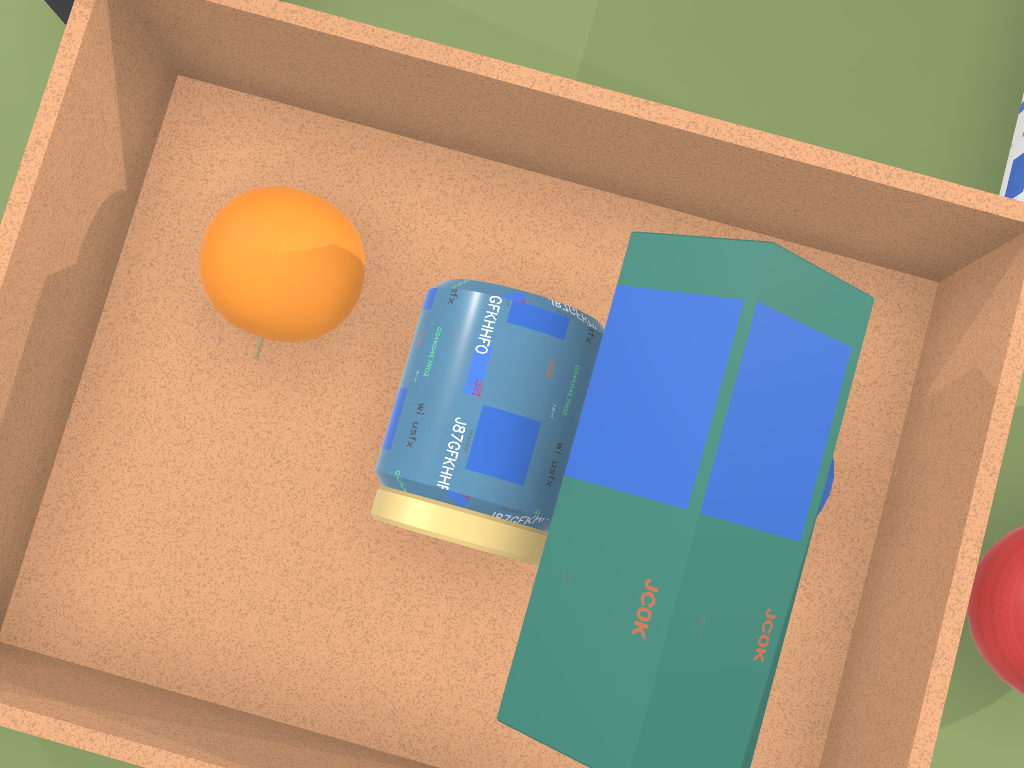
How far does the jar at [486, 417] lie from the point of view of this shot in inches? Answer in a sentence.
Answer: It's roughly 20.9 inches from the lens.
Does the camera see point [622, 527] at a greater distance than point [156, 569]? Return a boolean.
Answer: False
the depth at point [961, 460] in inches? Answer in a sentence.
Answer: Its depth is about 20.5 inches.
